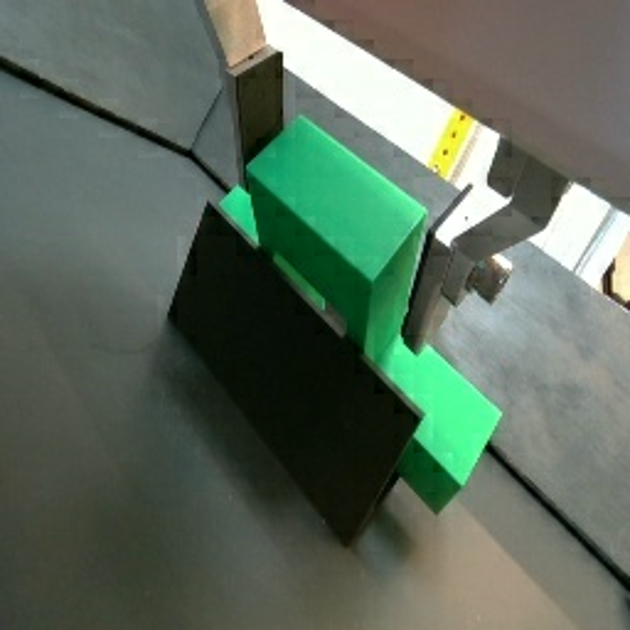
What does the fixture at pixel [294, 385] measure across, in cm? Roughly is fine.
5 cm
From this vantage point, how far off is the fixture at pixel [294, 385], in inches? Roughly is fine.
6 in
